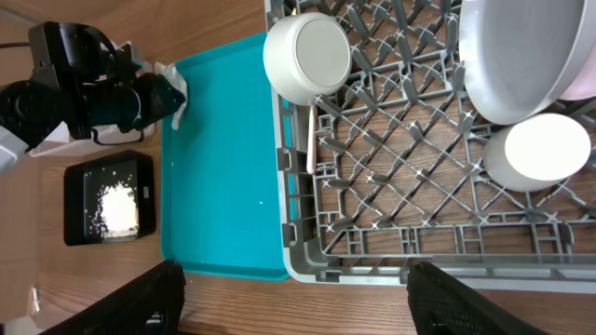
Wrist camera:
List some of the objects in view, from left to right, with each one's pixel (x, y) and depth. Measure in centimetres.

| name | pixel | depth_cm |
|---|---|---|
| black plastic container | [111, 198] | 69.2 |
| teal tray | [220, 201] | 54.7 |
| white cup | [306, 56] | 35.6 |
| white plastic utensil | [312, 143] | 43.3 |
| gray plastic dish rack | [399, 179] | 40.4 |
| white plate | [519, 57] | 27.6 |
| white cup | [537, 153] | 25.2 |

